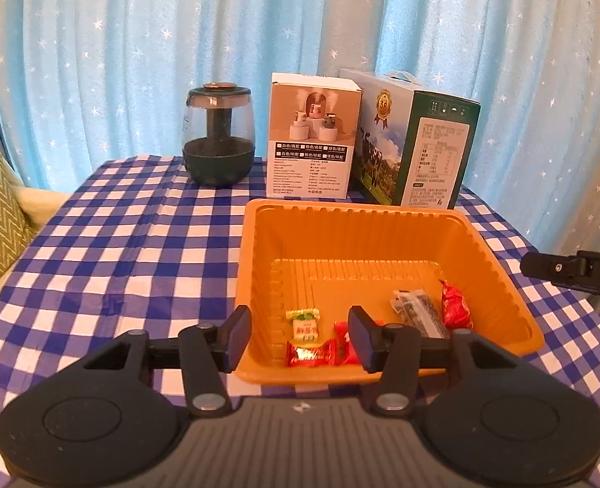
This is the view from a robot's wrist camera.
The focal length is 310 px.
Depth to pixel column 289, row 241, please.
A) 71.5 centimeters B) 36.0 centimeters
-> B) 36.0 centimeters
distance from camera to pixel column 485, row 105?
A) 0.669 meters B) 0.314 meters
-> A) 0.669 meters
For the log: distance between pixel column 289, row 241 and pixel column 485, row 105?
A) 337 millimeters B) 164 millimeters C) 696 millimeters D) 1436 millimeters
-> C) 696 millimeters
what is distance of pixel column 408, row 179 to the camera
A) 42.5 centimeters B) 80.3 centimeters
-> A) 42.5 centimeters
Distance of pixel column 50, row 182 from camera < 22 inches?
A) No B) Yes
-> A) No
